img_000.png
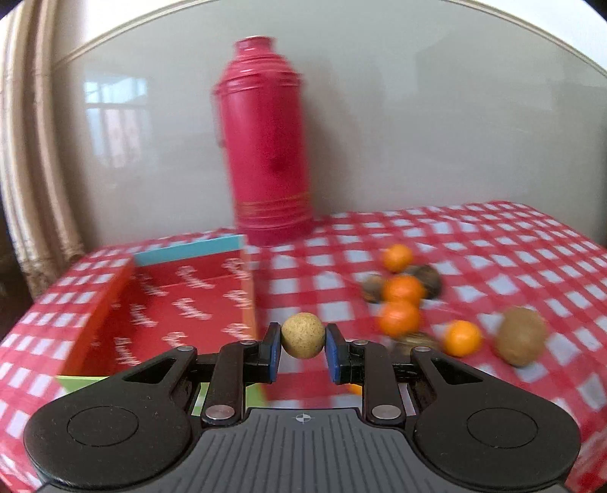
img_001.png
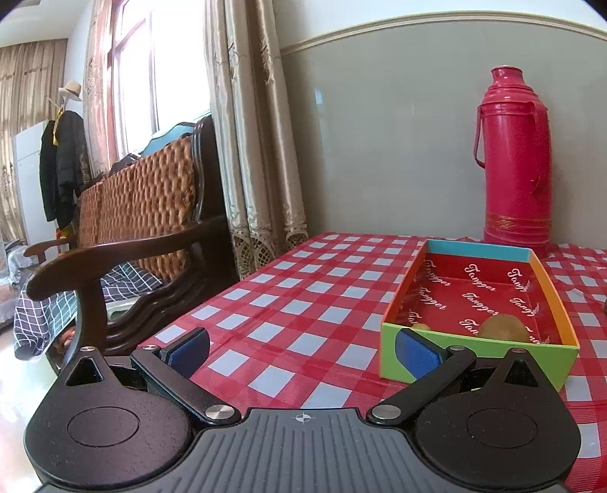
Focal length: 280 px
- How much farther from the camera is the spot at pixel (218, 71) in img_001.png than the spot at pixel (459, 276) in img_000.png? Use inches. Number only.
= 11.0
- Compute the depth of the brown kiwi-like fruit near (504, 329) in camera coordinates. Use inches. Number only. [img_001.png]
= 7.5
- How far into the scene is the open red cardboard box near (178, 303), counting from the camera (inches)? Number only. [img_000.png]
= 13.1
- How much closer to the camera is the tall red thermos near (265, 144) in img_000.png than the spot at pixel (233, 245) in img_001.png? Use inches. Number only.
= 13.9
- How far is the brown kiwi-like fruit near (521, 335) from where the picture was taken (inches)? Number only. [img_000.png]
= 7.0
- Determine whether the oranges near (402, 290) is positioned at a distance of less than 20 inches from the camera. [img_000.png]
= Yes
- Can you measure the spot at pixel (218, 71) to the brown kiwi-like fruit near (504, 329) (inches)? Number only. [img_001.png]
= 32.0
